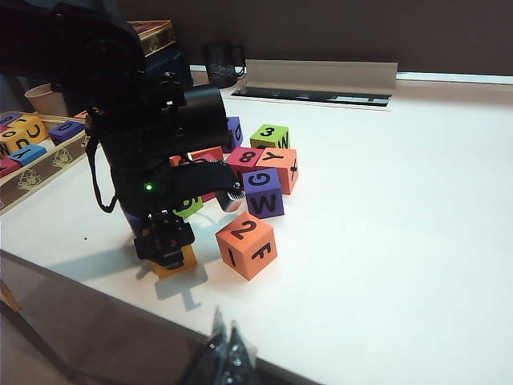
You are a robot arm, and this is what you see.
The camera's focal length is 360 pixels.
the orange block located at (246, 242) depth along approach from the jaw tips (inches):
10.4
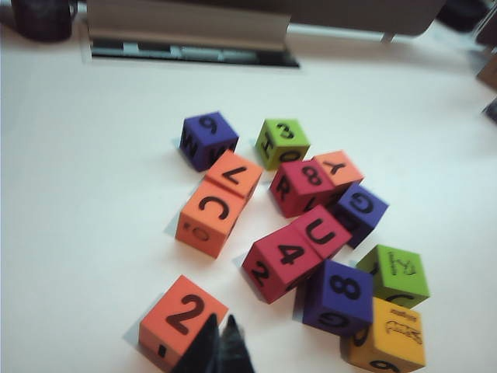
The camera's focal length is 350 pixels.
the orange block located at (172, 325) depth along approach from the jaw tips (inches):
4.8
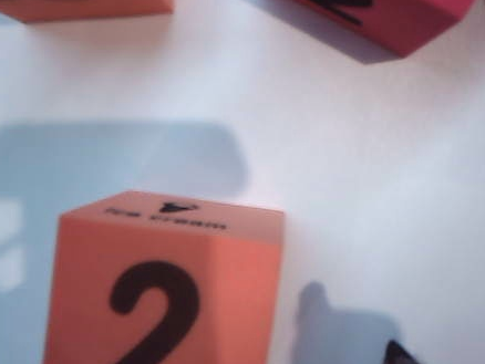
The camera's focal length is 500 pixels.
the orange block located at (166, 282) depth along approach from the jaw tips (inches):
0.7
